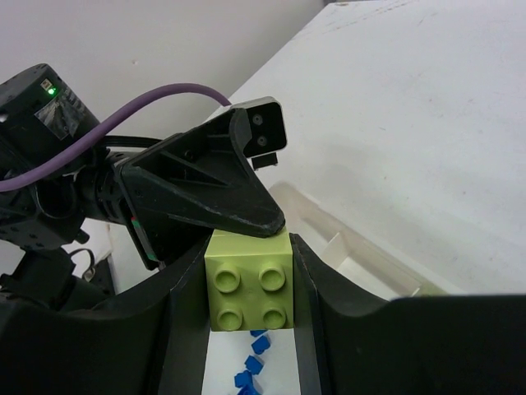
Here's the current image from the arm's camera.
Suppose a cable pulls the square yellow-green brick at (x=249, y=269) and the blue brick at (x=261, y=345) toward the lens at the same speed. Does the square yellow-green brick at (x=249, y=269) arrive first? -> yes
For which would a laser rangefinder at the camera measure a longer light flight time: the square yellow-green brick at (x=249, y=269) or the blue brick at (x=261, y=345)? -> the blue brick
